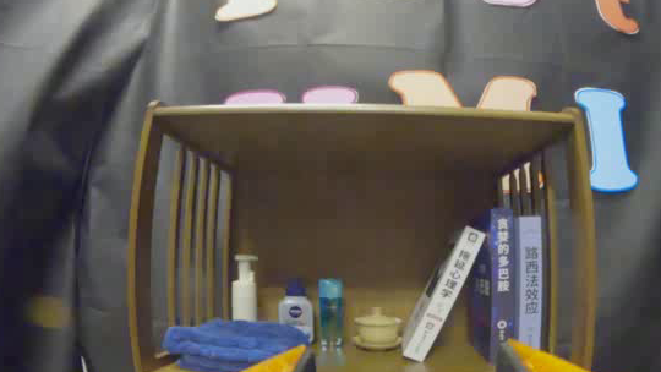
Q1. Is the folded blue towel at column 229, row 343 or is the wooden cabinet at column 359, row 229 the farther one from the camera?
A1. The wooden cabinet.

Q2. Is the small lidded cup at column 378, row 329 or is the point at column 249, row 355 the farther one from the camera?
A2. The small lidded cup at column 378, row 329.

Q3. Is the point at column 566, row 75 or is the white pump bottle at column 244, row 290 the farther one from the camera?
A3. The point at column 566, row 75.

